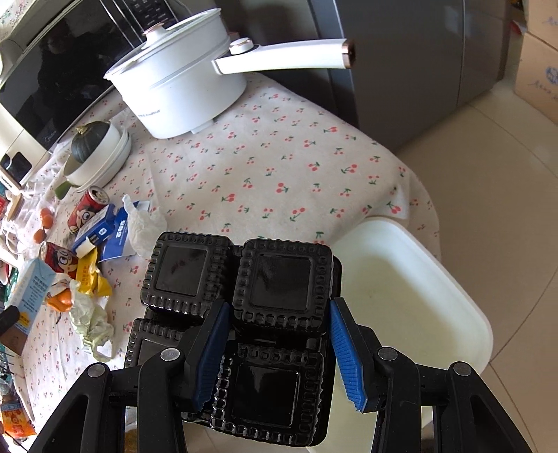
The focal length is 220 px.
the white chair seat at <412, 278> depth estimate: 29.8 cm.
the black plastic tray at <243, 313> depth estimate: 11.1 cm.
the spot at pixel <482, 336> depth estimate: 18.9 cm.
the spot at pixel <402, 52> depth estimate: 36.6 cm.
the spot at pixel <266, 102> depth estimate: 38.9 cm.
the spot at pixel <331, 40> depth estimate: 24.9 cm.
measured distance the spot at pixel <218, 270> to the black plastic tray at <243, 313>: 2.7 cm.
